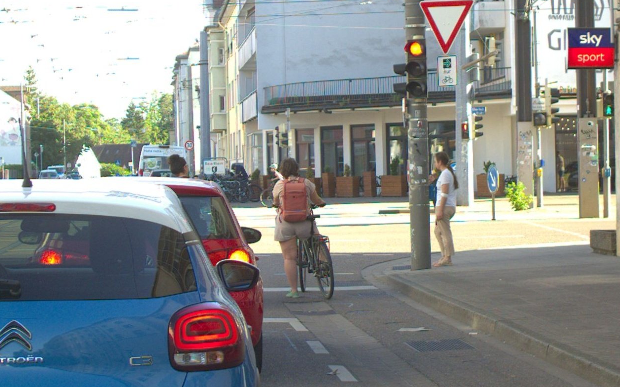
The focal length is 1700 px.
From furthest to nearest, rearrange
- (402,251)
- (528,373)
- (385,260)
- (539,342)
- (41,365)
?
1. (402,251)
2. (385,260)
3. (539,342)
4. (528,373)
5. (41,365)

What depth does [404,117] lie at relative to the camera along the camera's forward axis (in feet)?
231

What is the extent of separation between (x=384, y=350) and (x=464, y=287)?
5002 millimetres

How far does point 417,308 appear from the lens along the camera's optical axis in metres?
18.7

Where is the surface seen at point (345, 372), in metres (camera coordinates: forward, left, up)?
(12.96, -0.27, -1.36)

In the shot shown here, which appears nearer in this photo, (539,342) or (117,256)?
(117,256)

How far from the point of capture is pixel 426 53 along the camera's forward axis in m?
74.5

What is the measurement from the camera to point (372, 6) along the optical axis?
243 ft

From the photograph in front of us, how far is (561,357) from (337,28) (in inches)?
2421

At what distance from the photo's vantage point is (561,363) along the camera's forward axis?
13.1 m

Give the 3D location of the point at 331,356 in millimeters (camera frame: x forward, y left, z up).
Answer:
(14227, -182, -1354)

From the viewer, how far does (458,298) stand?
18.2 meters

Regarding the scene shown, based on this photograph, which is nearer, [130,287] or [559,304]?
[130,287]

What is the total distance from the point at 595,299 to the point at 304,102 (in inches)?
2251

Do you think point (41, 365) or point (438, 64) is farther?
point (438, 64)

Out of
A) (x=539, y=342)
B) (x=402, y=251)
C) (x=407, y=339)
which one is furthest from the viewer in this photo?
(x=402, y=251)

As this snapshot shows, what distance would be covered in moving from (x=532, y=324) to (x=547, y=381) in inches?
109

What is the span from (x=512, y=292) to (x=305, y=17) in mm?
56297

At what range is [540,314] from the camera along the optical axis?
1587 cm

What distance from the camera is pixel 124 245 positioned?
19.3 ft

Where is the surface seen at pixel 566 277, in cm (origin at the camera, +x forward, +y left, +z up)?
(1993, -299, -98)

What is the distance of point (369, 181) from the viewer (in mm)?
67581

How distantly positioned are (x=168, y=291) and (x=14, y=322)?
0.52 metres
